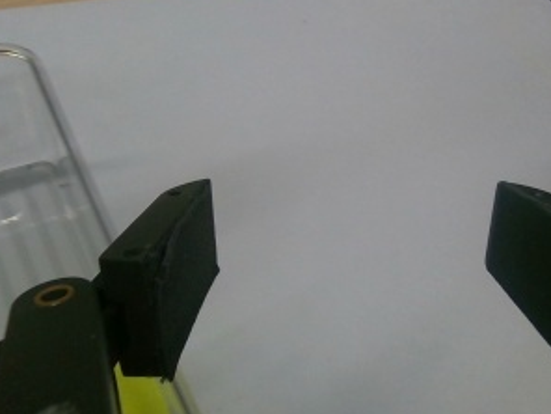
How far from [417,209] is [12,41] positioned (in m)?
0.267

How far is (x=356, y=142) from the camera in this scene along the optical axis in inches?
10.97

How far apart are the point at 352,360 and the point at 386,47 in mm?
255

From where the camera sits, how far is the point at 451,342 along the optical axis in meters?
0.229

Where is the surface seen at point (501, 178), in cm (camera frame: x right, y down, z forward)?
(17.9, -2.3, 30.4)

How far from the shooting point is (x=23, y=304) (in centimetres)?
6.8

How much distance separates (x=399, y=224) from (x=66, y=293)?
0.717ft

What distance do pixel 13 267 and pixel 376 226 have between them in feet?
0.631

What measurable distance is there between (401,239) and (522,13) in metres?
0.355

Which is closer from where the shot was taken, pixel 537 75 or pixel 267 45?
pixel 267 45

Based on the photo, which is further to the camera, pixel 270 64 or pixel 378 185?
pixel 270 64

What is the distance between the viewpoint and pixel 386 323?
0.224 metres

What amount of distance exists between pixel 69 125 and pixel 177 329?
0.190m

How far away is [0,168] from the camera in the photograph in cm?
21.0

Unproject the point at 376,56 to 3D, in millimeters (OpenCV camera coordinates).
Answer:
(84, -124, 326)

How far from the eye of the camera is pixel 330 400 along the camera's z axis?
0.199 metres

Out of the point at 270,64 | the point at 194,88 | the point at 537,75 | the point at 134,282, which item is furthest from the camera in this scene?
the point at 537,75

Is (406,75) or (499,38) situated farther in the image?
(499,38)

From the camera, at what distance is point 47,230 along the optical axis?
0.669 feet

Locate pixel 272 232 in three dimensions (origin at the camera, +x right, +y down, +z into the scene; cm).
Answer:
(-0.1, 1.4, 23.2)

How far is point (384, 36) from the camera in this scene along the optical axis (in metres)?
0.340

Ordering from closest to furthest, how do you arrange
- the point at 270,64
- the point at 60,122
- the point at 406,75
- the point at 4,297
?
the point at 4,297, the point at 60,122, the point at 270,64, the point at 406,75

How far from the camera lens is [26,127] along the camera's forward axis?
0.223 metres
